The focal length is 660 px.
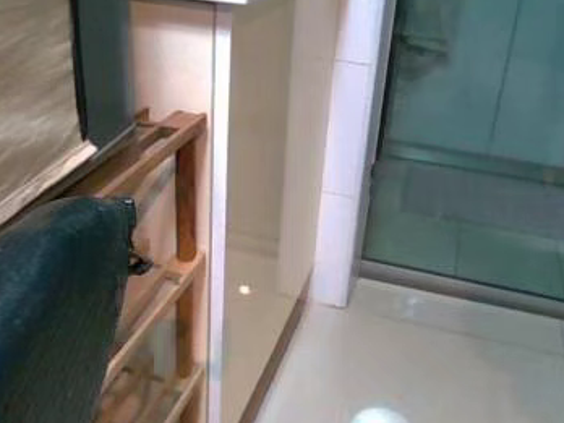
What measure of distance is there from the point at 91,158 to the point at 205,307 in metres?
0.344

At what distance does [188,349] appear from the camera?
85.4cm

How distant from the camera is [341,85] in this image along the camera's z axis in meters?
1.151

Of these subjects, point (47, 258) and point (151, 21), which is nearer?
point (47, 258)

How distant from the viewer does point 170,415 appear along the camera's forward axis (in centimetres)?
83.2

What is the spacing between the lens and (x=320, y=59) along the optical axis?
3.360ft

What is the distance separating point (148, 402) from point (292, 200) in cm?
38.2

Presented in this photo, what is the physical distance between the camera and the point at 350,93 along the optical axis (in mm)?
1154

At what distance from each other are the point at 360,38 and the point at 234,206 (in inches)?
18.26

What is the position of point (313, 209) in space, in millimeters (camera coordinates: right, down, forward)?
(58, -5, 1221)

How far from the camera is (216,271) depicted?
32.20 inches

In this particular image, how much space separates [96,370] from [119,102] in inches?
20.43

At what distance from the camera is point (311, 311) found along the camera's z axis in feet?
4.434

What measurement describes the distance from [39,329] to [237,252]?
78.9 centimetres

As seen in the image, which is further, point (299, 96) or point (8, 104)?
point (299, 96)

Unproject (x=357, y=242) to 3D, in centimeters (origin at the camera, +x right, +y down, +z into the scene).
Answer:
(15.2, 6.0, 133.2)

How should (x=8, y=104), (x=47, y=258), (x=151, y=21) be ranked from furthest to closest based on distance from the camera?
(x=151, y=21) > (x=8, y=104) > (x=47, y=258)

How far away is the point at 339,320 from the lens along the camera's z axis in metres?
1.331

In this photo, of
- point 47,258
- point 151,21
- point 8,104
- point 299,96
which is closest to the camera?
point 47,258

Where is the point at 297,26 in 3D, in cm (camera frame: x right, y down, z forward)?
(2.0, -25.5, 88.3)

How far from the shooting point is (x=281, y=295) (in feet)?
3.650
